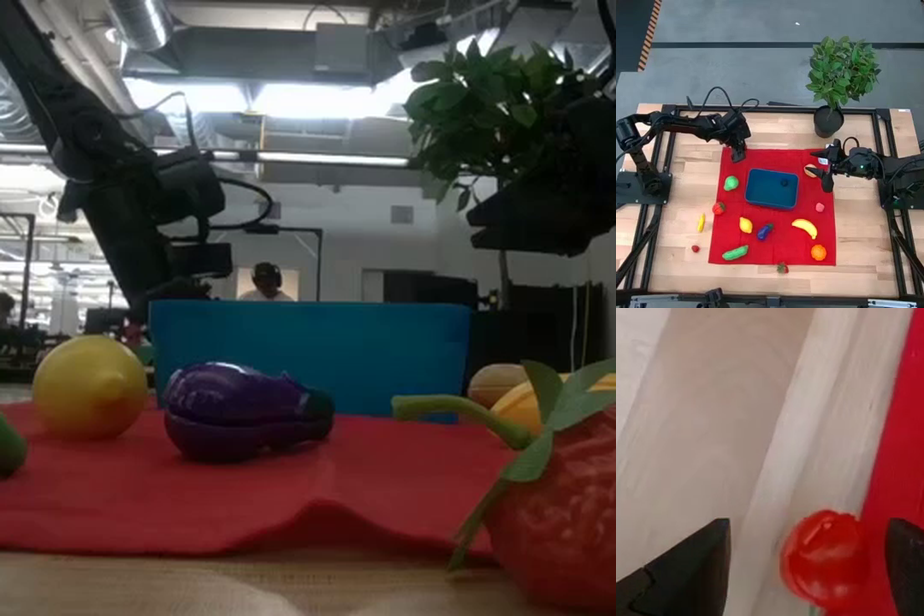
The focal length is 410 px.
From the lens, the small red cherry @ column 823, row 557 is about 10.4 centimeters away.
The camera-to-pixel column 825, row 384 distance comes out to 12.9 centimeters.
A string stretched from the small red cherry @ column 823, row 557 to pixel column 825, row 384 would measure 5.5 centimeters.
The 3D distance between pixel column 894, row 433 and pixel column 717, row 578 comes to 7.1 centimeters.
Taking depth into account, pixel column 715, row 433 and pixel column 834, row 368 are 4.3 centimeters apart.
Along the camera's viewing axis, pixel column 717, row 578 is 8.8 centimeters out.
